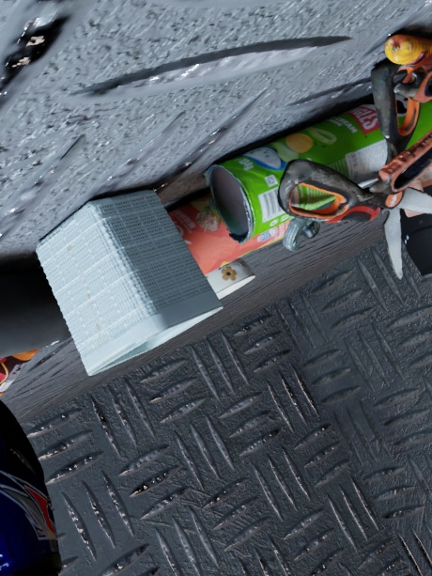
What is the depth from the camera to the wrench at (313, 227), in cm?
87.3
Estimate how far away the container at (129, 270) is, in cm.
66.1
